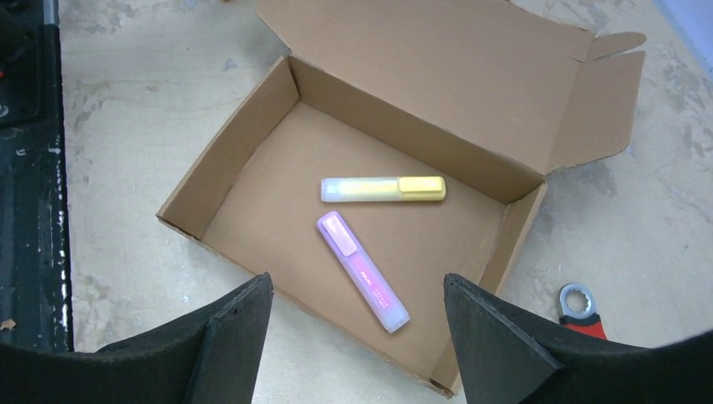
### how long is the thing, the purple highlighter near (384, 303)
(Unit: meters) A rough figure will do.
approximately 0.12 m

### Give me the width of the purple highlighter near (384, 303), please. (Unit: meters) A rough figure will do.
approximately 0.02 m

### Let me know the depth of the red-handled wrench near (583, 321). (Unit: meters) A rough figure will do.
approximately 0.31 m

